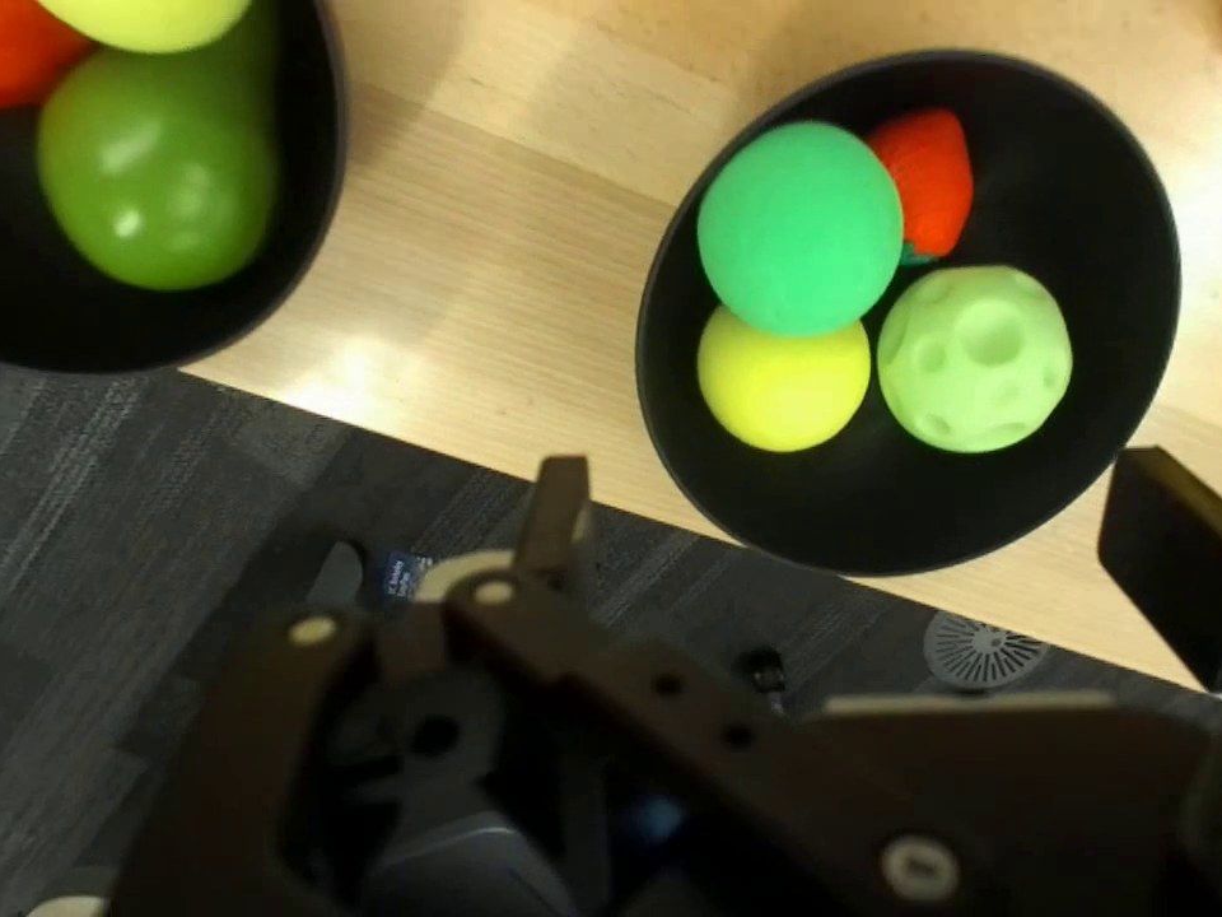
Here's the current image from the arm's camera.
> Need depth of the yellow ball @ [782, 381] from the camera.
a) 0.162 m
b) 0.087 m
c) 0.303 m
c) 0.303 m
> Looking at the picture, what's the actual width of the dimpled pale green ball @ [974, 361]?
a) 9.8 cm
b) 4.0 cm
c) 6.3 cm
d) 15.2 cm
c) 6.3 cm
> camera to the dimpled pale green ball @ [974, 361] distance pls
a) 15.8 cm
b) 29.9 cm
b) 29.9 cm
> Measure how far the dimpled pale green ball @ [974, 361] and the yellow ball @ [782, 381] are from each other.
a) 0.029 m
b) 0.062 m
b) 0.062 m
